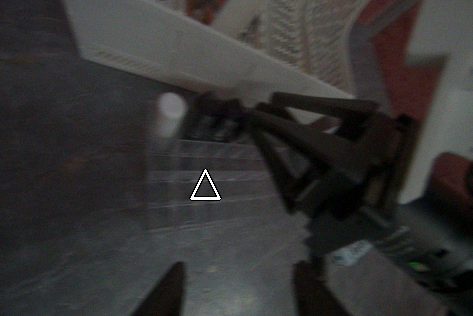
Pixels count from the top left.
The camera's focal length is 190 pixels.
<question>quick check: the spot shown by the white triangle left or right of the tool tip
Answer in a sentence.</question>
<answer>To grasp the spot shown by the white triangle, the jaws have to slide left.</answer>
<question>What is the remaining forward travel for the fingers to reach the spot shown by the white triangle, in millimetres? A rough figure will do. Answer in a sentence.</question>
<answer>Along the tool axis, the spot shown by the white triangle sits beyond the tool tip by 126mm.</answer>
